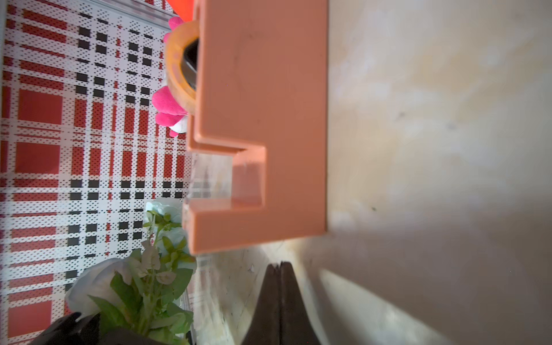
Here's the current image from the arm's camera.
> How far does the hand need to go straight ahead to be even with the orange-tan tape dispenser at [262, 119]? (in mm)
That'd be 10 millimeters.
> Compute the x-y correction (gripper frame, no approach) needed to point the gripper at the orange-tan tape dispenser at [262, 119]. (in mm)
Go 6 millimeters left and 71 millimeters up.
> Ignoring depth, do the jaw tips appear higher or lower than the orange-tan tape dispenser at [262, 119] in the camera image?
The jaw tips are lower in the camera image.
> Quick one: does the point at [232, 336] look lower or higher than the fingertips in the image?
The point at [232, 336] is lower in the image.
